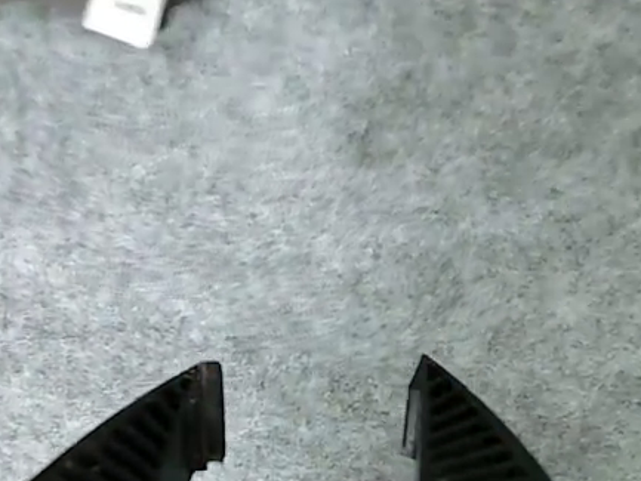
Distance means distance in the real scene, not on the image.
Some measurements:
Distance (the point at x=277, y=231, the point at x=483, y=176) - 54 mm
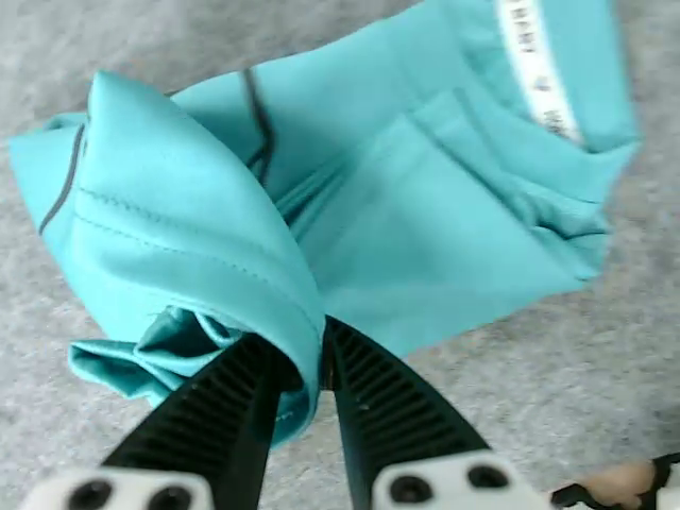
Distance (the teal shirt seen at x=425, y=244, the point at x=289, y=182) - 57 mm
